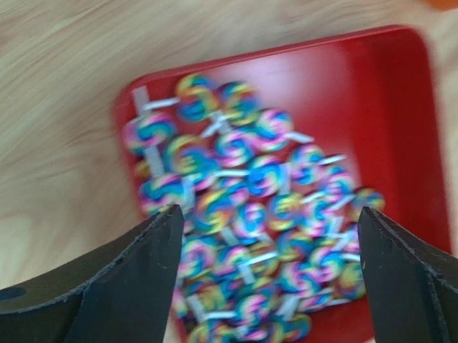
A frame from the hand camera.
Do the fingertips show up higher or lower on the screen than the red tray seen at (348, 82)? Lower
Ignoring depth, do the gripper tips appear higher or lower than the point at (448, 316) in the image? Higher
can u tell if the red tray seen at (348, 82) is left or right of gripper Right
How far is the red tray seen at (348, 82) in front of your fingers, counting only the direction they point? Approximately 15.2 cm
